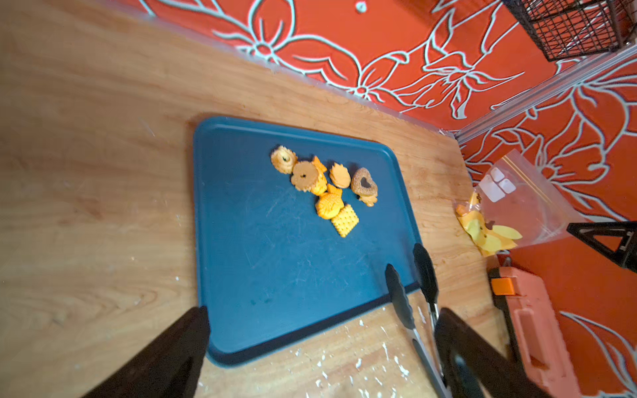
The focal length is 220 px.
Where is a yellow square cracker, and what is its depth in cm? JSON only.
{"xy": [346, 220], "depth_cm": 34.9}
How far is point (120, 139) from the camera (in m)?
0.237
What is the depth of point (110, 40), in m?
0.266
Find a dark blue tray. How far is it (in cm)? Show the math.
Pixel: (286, 279)
Edge pixels: (303, 129), (312, 334)
Apparent size = √((312 - 303)² + (334 - 129)²) = 205 px
True size ≈ 27.7 cm
Distance from the camera = focal length · true size / apparent size = 220 · 27.7 / 205 = 29.7 cm
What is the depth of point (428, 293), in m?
0.391
